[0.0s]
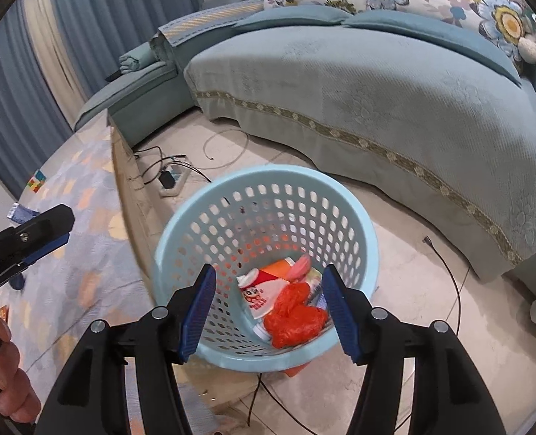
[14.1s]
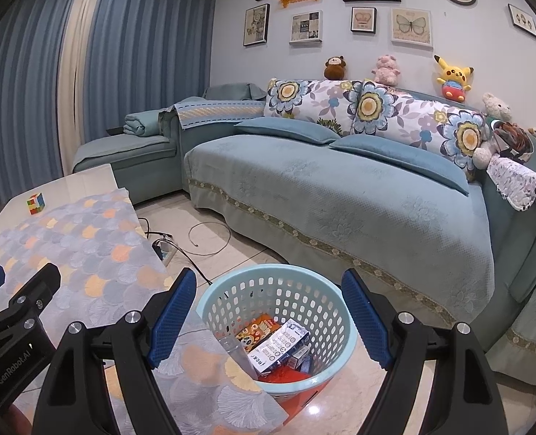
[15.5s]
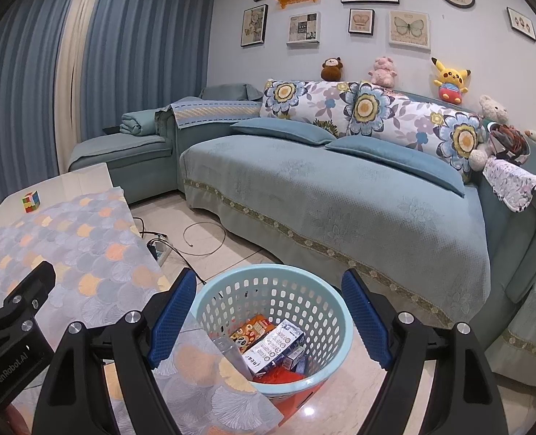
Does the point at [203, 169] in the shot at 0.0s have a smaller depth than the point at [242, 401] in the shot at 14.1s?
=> No.
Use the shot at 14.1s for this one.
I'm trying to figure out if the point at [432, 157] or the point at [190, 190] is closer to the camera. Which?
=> The point at [432, 157].
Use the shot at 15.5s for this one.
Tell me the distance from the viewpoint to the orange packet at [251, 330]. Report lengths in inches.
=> 17.6 inches.
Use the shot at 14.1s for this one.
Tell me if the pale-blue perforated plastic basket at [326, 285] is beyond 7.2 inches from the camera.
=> Yes.
